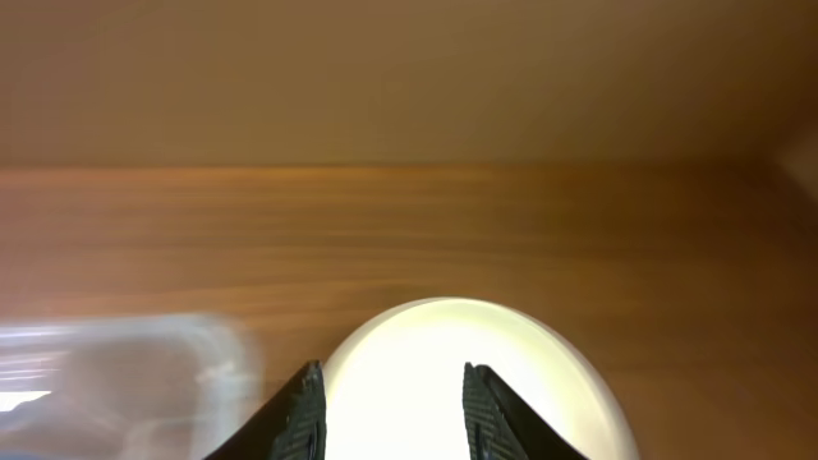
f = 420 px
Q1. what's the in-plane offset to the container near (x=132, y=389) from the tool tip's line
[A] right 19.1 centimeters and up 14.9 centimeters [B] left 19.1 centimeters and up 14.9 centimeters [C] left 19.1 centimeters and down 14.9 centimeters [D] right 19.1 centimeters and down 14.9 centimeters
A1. C

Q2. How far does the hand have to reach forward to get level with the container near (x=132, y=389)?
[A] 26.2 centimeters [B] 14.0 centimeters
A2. B

